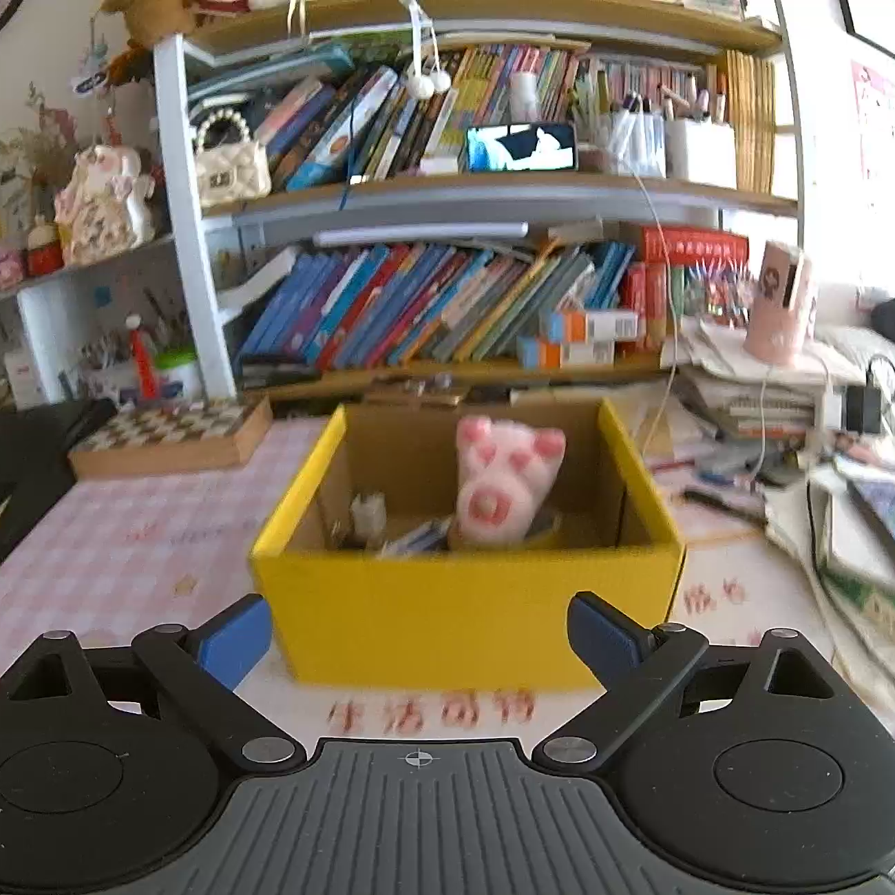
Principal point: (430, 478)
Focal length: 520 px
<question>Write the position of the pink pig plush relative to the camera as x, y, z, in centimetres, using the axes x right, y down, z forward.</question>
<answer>[6.2, -0.9, 36.5]</answer>
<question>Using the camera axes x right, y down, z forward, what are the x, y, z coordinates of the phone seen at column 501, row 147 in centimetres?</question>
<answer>[10.7, -44.4, 58.7]</answer>
